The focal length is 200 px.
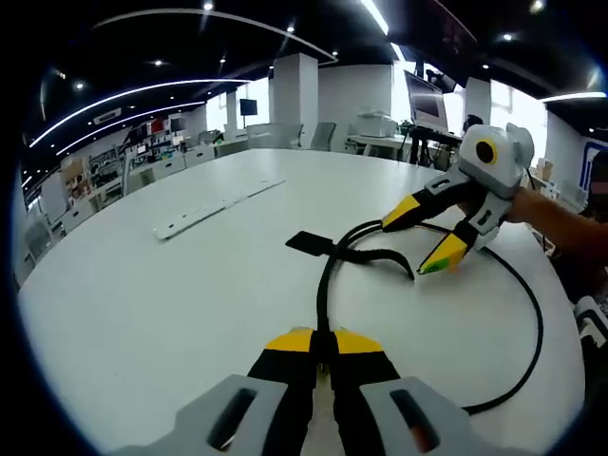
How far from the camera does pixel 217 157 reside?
206.5cm

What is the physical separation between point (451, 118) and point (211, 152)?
4.466m

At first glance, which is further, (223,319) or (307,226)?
(307,226)

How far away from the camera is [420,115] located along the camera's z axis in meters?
0.622

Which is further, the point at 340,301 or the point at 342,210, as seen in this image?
the point at 342,210

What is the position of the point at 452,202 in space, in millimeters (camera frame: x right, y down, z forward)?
(148, -36, 188)

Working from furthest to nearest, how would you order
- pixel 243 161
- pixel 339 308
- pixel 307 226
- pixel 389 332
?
pixel 243 161
pixel 307 226
pixel 339 308
pixel 389 332

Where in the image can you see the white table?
(142, 304)

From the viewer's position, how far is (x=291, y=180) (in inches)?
16.97

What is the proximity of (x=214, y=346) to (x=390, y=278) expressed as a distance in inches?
6.24

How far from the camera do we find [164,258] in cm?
19.2

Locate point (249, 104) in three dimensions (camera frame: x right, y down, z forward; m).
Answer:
(-1.323, -2.427, 2.982)

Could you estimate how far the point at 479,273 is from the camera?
0.169m

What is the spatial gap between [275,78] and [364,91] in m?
1.975

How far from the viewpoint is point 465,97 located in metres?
2.649

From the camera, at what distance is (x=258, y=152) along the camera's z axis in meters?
0.865

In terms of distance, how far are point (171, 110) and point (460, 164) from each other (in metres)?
8.460

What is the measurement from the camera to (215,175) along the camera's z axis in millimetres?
525
